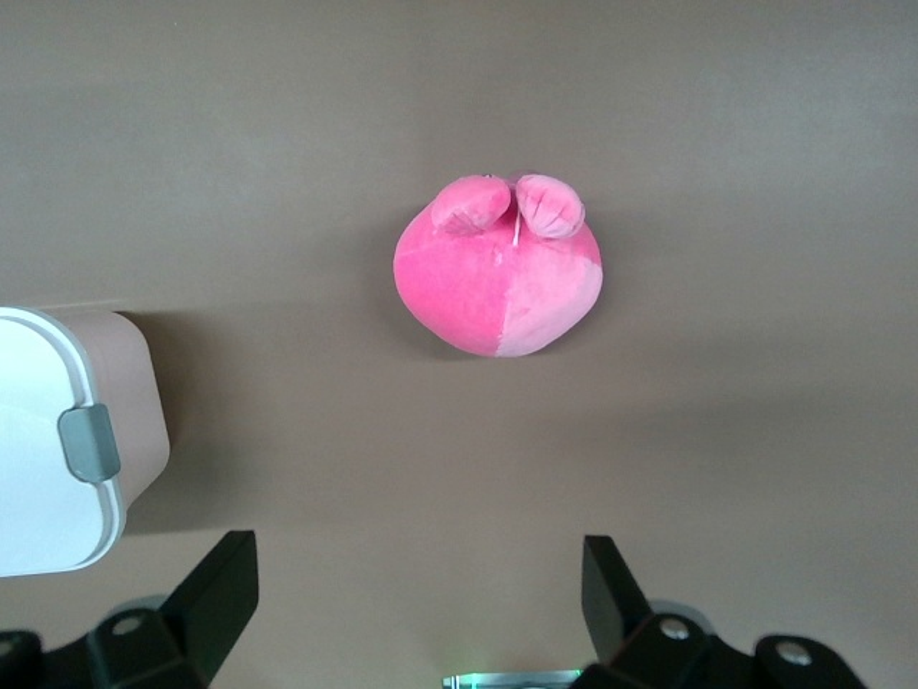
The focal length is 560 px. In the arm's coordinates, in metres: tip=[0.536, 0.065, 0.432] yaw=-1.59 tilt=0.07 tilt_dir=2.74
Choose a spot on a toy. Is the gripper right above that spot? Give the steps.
Toy: pixel (498, 266)
Going straight down, the gripper lands at: (456, 344)
Error right in the picture ≈ 0.035 m
Error up in the picture ≈ 0.071 m
Picture right, in the arm's axes = (cos(yaw), sin(yaw)) = (cos(-1.59), sin(-1.59)) = (-0.019, -1.000)
Picture up, in the arm's axes = (-sin(yaw), cos(yaw)) = (1.000, -0.019)
Move = error right · picture right + error up · picture up = 0.035 · (-0.019, -1.000) + 0.071 · (1.000, -0.019) = (0.070, -0.036) m
Target = tip + move = (0.536, 0.065) + (0.070, -0.036) = (0.606, 0.029) m
Distance to move = √(0.070² + (-0.036)²) = 0.079 m
Lined up (within 0.02 m)? 0.079 ≥ 0.02, so no
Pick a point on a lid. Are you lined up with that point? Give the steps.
Lid: pixel (62, 510)
Going straight down, the gripper lands at: (456, 344)
Error right in the picture ≈ -0.326 m
Error up in the picture ≈ -0.123 m
Picture right, in the arm's axes = (cos(yaw), sin(yaw)) = (cos(-1.59), sin(-1.59)) = (-0.019, -1.000)
Picture up, in the arm's axes = (-sin(yaw), cos(yaw)) = (1.000, -0.019)
Move = error right · picture right + error up · picture up = -0.326 · (-0.019, -1.000) + (-0.123) · (1.000, -0.019) = (-0.117, 0.328) m
Target = tip + move = (0.536, 0.065) + (-0.117, 0.328) = (0.419, 0.393) m
Distance to move = √((-0.117)² + 0.328²) = 0.348 m
Lined up (within 0.02 m)? 0.348 ≥ 0.02, so no
